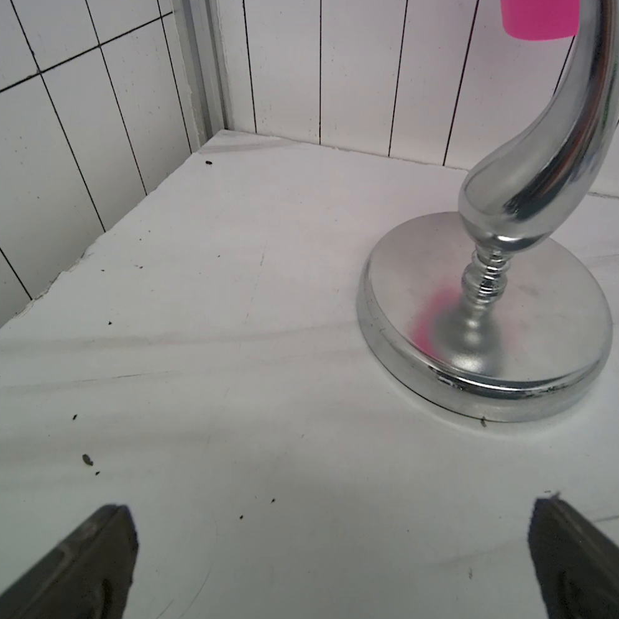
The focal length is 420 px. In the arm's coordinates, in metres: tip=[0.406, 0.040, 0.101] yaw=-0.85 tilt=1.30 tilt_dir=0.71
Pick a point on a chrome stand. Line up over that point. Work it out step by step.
Chrome stand: pixel (492, 340)
Where the gripper would land: (309, 613)
Error right in the image ≈ 0.095 m
Error up in the image ≈ 0.105 m
Image right, in the arm's axes = (cos(yaw), sin(yaw)) = (cos(-0.85), sin(-0.85)) = (0.660, -0.751)
Image up, in the arm's axes = (-sin(yaw), cos(yaw)) = (0.751, 0.660)
Move = error right × image right + error up × image up = 0.095 × (0.660, -0.751) + 0.105 × (0.751, 0.660) = (0.142, -0.002) m
Goal = tip + move = (0.406, 0.040) + (0.142, -0.002) = (0.548, 0.038) m
Length of the move = √(0.142² + (-0.002)²) = 0.142 m
Already lined up (within 0.02 m)? 0.142 ≥ 0.02, so no
